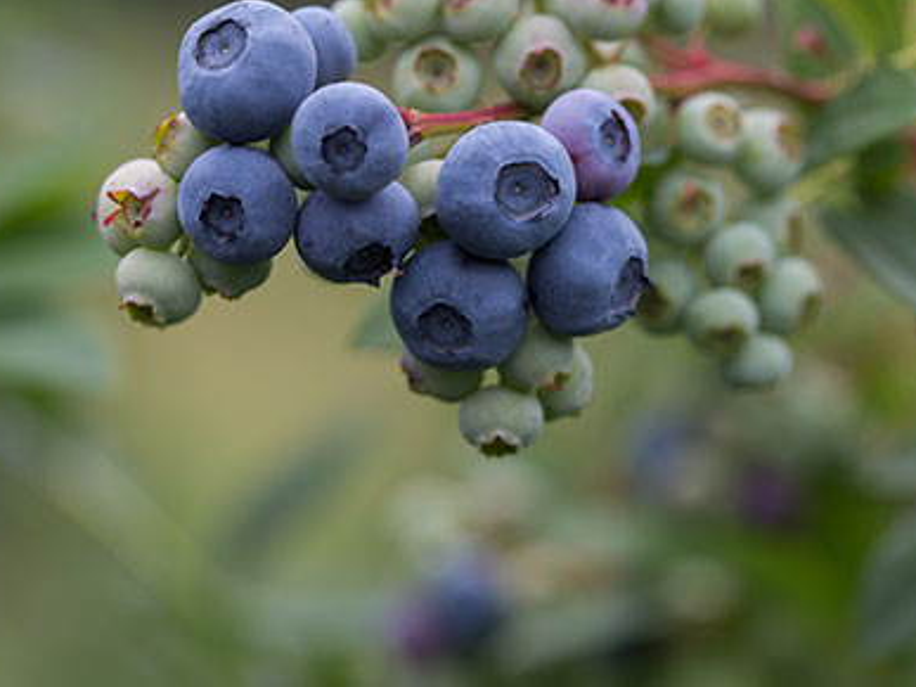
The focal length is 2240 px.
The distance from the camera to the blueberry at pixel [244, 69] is 24.5 cm.
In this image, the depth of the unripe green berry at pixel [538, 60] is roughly 27.2 cm.
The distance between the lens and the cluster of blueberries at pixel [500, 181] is 24.6 cm.
